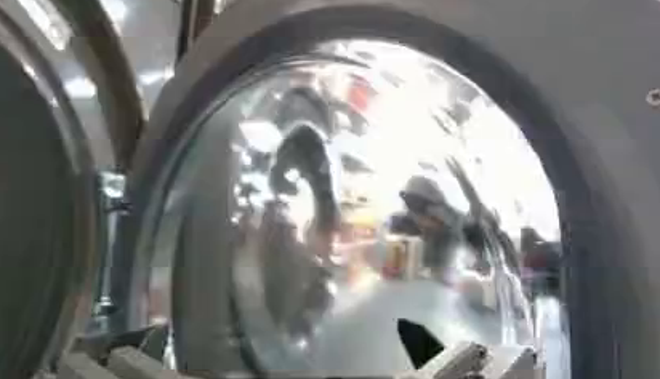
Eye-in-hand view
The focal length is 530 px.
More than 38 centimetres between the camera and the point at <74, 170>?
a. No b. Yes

b

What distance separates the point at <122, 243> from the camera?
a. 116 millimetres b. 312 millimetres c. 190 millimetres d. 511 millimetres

d

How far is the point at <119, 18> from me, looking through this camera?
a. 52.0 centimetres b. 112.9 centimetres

a

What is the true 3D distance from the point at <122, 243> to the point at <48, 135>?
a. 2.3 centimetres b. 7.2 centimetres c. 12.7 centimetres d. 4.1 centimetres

c

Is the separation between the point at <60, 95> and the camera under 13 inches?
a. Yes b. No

b

